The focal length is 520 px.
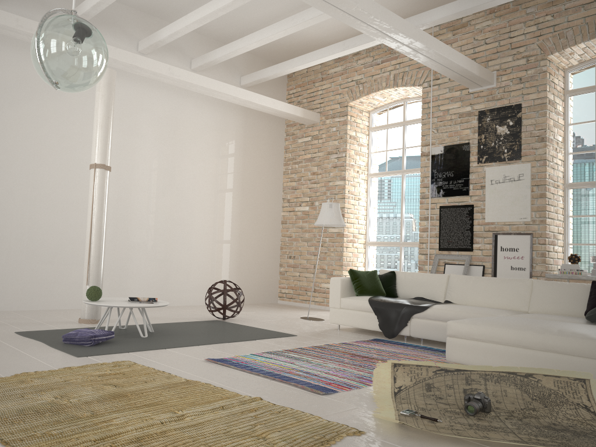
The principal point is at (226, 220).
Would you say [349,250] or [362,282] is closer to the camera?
[362,282]

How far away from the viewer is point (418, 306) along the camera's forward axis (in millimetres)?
5765

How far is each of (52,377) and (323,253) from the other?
265 inches

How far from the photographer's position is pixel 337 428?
2.70 meters

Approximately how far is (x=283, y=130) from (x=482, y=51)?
3968mm

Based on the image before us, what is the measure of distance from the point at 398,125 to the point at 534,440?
24.4 feet

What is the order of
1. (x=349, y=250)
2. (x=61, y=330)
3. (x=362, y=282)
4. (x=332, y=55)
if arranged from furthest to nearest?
(x=349, y=250) > (x=332, y=55) > (x=362, y=282) > (x=61, y=330)

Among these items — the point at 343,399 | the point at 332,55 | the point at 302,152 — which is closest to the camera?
the point at 343,399

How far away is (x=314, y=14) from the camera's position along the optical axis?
272 inches

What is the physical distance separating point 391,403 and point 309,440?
995mm

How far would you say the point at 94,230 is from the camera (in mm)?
6215

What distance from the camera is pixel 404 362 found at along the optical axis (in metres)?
3.55

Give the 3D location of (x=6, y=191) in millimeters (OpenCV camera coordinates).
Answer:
(-2973, -401, 7019)

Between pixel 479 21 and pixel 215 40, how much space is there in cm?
432

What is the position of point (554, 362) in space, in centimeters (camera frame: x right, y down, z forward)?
(238, 103, 377)

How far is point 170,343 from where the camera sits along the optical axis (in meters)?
5.02

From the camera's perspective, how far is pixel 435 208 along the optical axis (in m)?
7.94

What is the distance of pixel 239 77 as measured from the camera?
32.1 ft

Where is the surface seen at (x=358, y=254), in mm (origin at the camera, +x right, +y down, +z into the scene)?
(2403, 606, 9462)

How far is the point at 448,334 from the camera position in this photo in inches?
172

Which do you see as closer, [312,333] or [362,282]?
[312,333]

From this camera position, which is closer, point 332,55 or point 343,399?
point 343,399

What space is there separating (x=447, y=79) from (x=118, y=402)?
7.14 m
